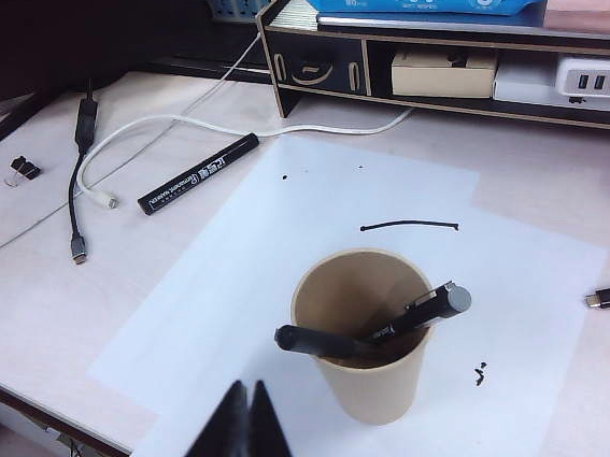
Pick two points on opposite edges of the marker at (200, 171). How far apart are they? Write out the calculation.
Actual size ≈ 13.7 cm
Endpoints: (142, 208), (256, 136)
Size in the image = √((256 − 142)² + (208 − 136)²) = 135 px
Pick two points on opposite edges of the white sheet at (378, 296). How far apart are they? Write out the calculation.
Actual size ≈ 32.6 cm
Endpoints: (150, 296), (582, 296)
Size in the image = 582 − 150 = 432 px
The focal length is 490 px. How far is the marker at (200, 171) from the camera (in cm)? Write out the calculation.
Depth = focal length × actual size ÷ size in the image = 490 × 13.7 ÷ 135 = 49.7 cm
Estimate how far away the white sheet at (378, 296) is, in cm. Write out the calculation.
Depth = focal length × actual size ÷ size in the image = 490 × 32.6 ÷ 432 = 37.0 cm
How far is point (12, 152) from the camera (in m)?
0.605
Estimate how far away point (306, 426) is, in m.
0.310
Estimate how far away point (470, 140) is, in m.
0.472
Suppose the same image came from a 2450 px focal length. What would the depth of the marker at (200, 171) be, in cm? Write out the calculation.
Depth = focal length × actual size ÷ size in the image = 2450 × 13.7 ÷ 135 = 248.6 cm
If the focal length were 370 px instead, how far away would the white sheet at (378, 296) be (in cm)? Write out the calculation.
Depth = focal length × actual size ÷ size in the image = 370 × 32.6 ÷ 432 = 27.9 cm
